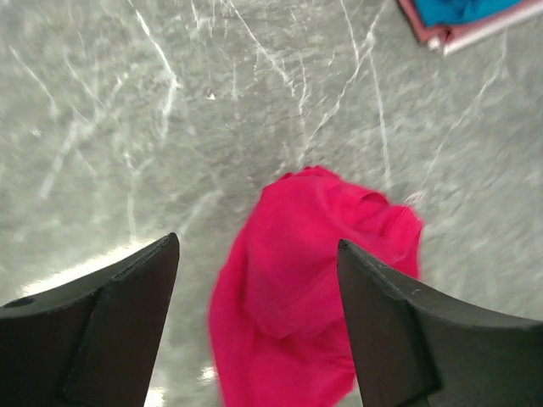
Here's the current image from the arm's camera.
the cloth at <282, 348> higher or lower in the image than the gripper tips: lower
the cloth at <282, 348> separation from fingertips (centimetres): 19
